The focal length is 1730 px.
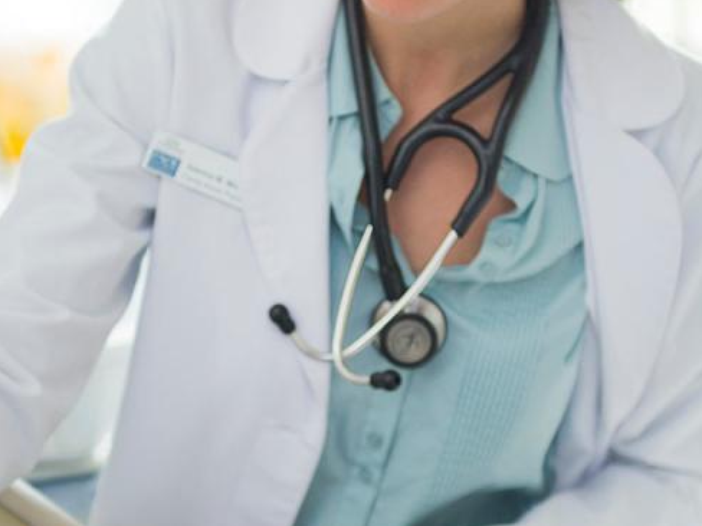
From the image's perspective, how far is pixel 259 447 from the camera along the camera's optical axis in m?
1.47

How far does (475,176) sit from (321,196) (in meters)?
0.14

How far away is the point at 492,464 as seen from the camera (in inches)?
57.7

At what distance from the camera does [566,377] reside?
147 cm

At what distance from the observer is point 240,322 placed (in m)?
1.47

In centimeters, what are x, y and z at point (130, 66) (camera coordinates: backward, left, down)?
(-150, 19, -17)

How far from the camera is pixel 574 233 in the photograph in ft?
4.89

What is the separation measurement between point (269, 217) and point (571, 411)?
31 centimetres

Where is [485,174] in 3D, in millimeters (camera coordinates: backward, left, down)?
(-1460, -113, -75)

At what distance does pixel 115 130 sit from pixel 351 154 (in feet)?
0.67

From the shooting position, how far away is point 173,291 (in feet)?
4.92

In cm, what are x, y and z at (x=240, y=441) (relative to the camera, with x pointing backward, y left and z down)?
(-148, 9, 15)

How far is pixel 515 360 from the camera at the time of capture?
1.45 m

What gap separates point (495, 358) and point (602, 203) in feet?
0.53

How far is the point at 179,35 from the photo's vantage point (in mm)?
1516

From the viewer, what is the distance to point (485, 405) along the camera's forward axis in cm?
145

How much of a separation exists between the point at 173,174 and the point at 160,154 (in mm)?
21

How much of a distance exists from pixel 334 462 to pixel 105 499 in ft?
0.74
